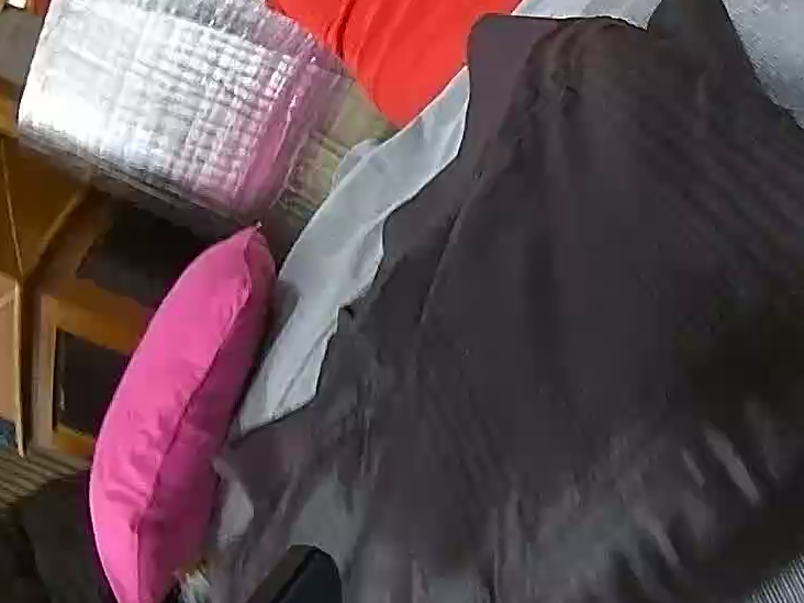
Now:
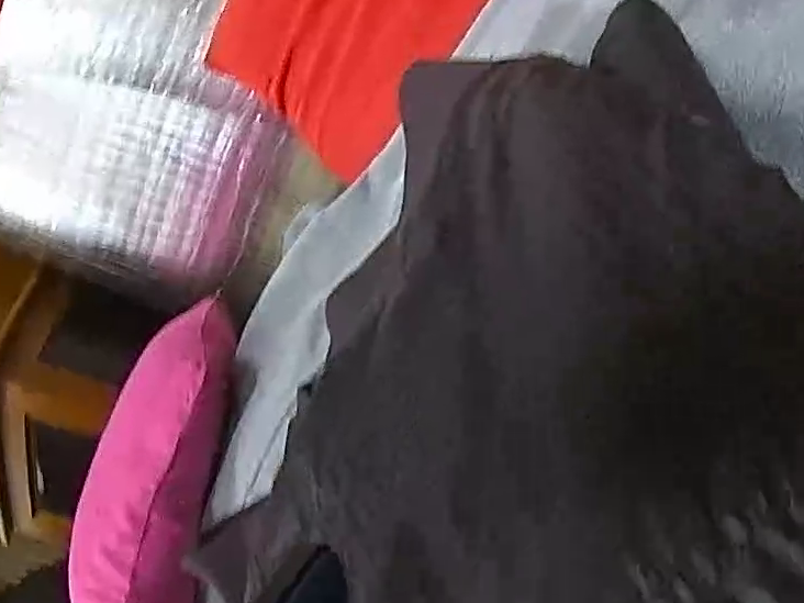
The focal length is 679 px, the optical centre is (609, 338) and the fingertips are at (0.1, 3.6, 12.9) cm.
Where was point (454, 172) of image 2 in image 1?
[528, 106]
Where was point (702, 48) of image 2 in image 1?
[742, 25]
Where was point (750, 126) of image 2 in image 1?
[777, 91]
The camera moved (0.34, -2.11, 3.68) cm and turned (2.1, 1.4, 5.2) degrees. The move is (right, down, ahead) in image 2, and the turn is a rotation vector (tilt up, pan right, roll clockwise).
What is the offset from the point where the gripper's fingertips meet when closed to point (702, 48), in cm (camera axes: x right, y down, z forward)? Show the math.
Match in image 1: (742, 25)
Lens distortion: too large to triangulate
Estimated depth ≈ 22.7 cm
Right of the camera ≈ 3.3 cm
Down from the camera ≈ -10.4 cm
Offset = (right, down, depth) − fingertips = (3.3, -10.4, 22.7) − (0.1, 3.6, 12.9) = (3.2, -14.0, 9.8) cm
Would the fingertips close on that exact spot? no
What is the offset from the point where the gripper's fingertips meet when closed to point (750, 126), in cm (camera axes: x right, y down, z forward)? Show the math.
Match in image 1: (777, 91)
Lens distortion: too large to triangulate
Estimated depth ≈ 19.3 cm
Right of the camera ≈ 4.2 cm
Down from the camera ≈ -6.3 cm
Offset = (right, down, depth) − fingertips = (4.2, -6.3, 19.3) − (0.1, 3.6, 12.9) = (4.1, -9.9, 6.4) cm
Would the fingertips close on that exact spot? no
